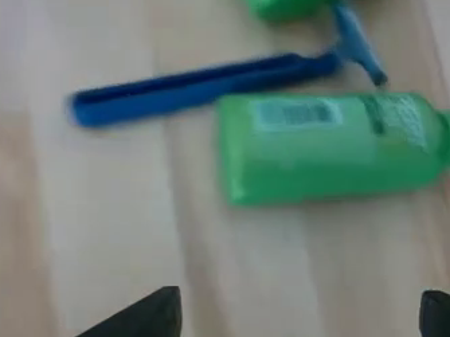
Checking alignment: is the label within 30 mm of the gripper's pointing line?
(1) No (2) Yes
(1) No
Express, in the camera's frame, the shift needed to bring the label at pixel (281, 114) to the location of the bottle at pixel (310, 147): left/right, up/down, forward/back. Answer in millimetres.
10 mm right, then 11 mm down, then 0 mm back
